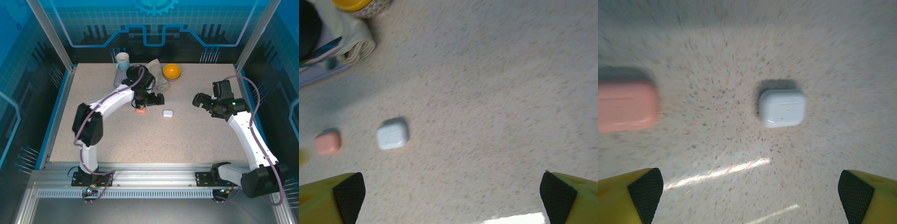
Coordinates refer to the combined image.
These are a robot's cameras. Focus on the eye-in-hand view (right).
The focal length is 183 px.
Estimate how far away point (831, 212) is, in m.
0.303
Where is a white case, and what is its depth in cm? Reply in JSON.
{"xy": [782, 108], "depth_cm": 20.5}
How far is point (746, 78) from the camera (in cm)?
20.4
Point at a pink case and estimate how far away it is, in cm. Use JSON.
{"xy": [626, 105], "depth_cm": 14.9}
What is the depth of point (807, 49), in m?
0.225
